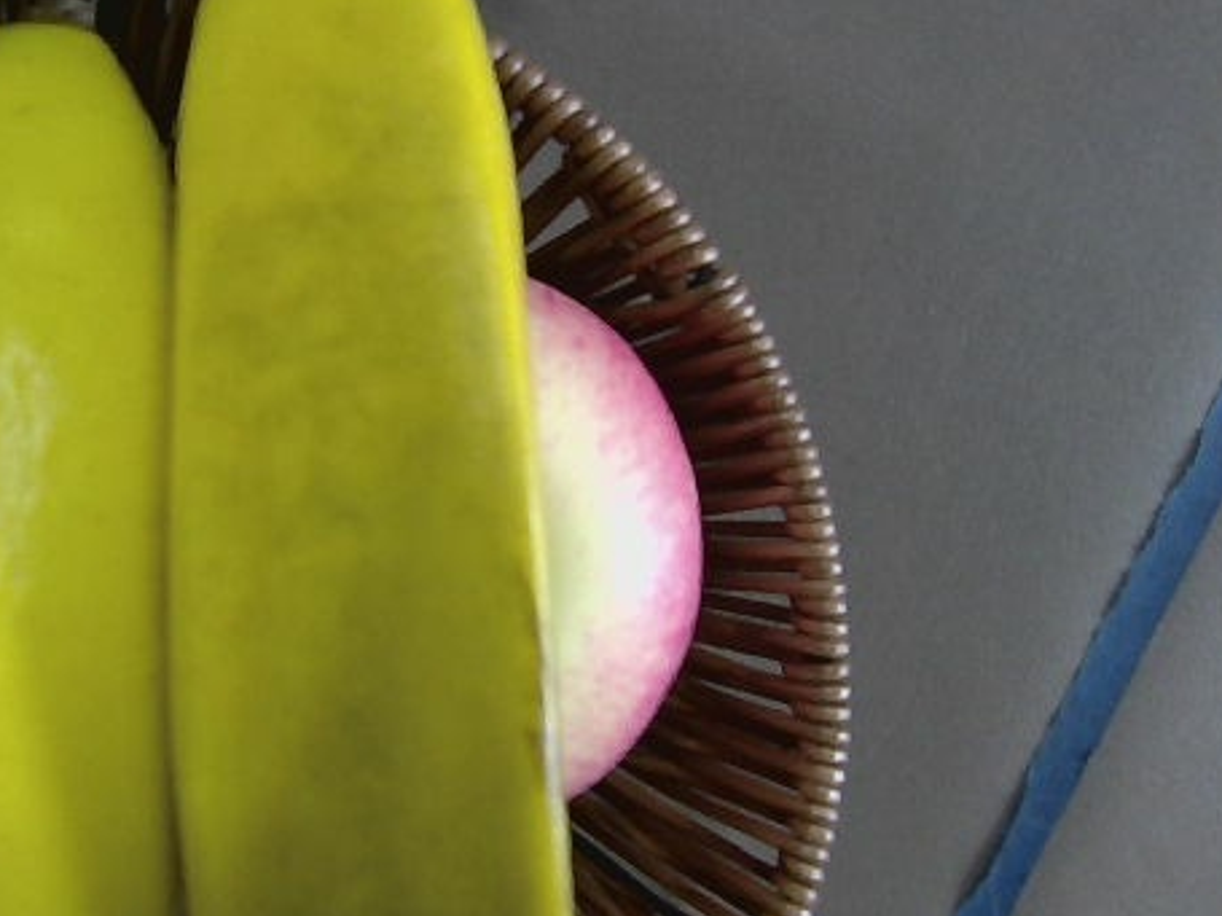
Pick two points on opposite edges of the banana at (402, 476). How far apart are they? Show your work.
True size ≈ 3.6 cm
Endpoints: (172, 494), (533, 466)
Size in the image = √((533 - 172)² + (494 - 466)²) = 362 px
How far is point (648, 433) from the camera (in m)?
0.161
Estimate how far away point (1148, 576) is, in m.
0.234
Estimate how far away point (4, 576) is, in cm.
12.2
